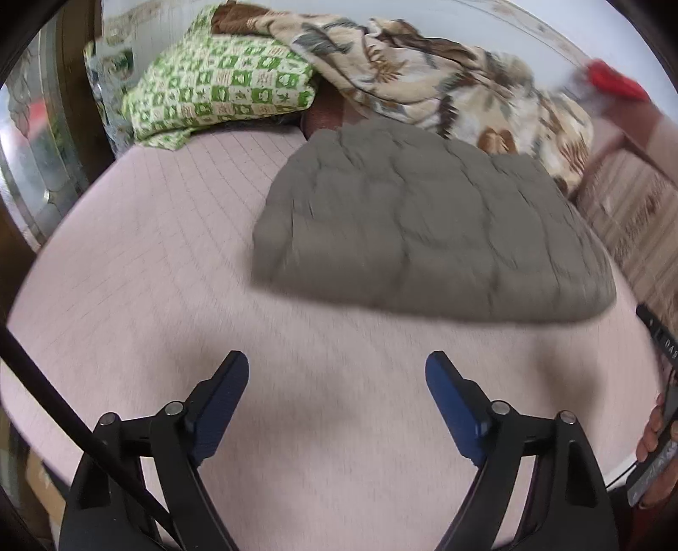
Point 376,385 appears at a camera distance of 21.9 centimeters.
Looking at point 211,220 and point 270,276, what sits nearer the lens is point 270,276.
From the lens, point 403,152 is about 28.3 centimeters away.
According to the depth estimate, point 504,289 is 21.5 centimeters from the camera.
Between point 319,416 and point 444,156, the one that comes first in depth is point 319,416.
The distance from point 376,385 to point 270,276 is 13.7 centimeters.
